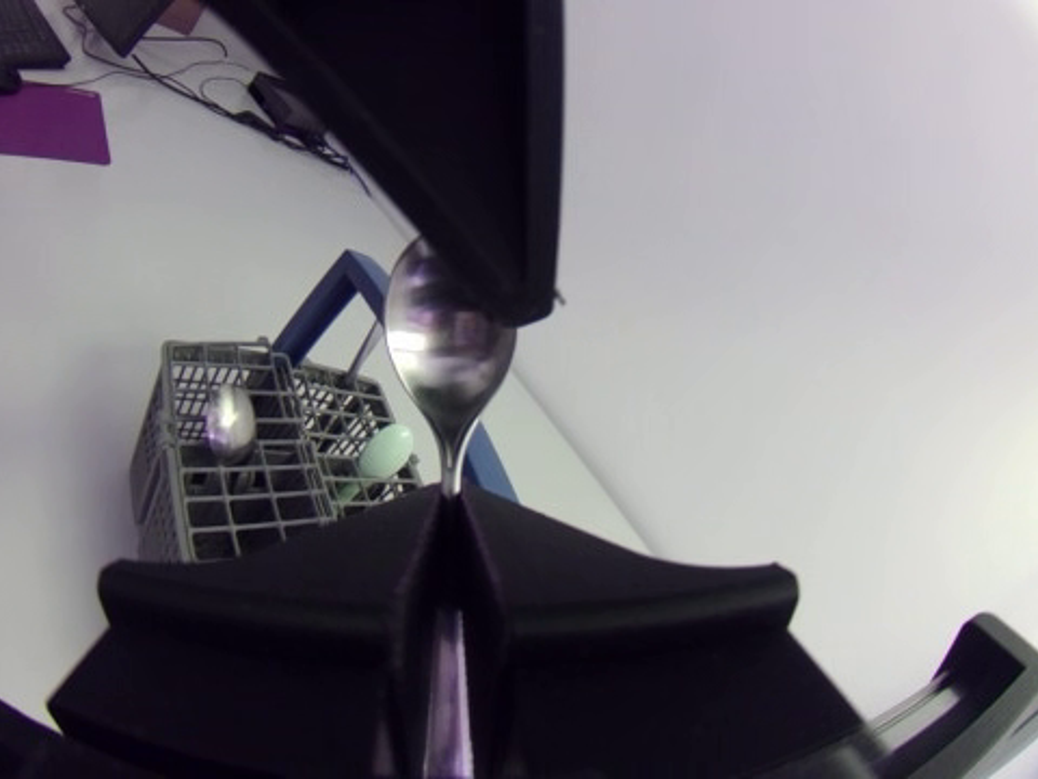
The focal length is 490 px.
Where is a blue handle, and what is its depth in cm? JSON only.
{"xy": [353, 278], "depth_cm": 23.0}
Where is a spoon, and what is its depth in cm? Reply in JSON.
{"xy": [448, 345], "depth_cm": 10.8}
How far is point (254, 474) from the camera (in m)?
0.214
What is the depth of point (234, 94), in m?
0.906
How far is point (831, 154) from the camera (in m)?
0.511
